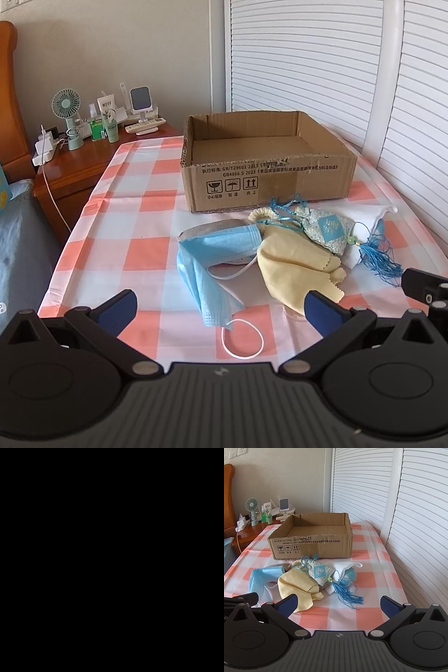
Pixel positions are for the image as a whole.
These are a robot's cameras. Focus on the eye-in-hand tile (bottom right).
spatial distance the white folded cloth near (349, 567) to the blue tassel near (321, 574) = 6.5 cm.
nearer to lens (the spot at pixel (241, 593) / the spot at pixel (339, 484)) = The spot at pixel (241, 593).
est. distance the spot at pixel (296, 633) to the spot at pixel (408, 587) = 50.2 cm.
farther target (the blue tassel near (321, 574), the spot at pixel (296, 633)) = The blue tassel near (321, 574).
